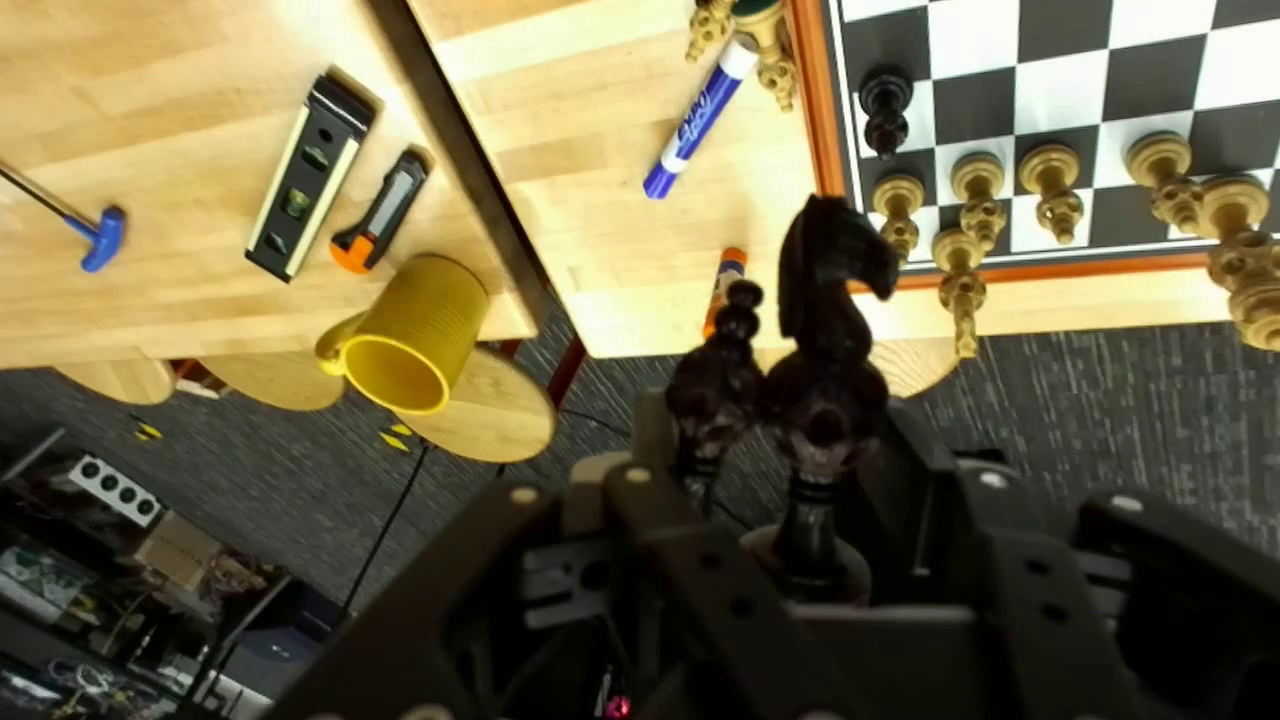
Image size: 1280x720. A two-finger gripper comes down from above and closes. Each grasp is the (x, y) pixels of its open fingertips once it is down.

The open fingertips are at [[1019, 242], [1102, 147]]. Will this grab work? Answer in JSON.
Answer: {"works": true}

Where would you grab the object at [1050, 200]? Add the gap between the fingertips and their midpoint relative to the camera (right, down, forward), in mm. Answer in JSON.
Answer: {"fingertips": [[1018, 193], [1092, 199]], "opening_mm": 35, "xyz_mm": [214, -85, 379]}

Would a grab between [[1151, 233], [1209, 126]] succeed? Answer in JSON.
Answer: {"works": false, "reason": "blocked"}

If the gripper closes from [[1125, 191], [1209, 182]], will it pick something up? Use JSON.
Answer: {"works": true}

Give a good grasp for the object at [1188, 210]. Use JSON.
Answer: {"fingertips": [[1120, 198], [1218, 158]]}

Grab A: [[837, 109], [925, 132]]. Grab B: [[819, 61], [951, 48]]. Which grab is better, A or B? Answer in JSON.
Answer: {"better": "A", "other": "misses"}

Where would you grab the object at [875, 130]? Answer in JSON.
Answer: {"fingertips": [[848, 131], [926, 91]]}

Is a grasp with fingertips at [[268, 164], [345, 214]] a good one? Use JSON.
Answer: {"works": true}

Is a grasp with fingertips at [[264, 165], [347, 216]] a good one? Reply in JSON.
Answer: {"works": true}

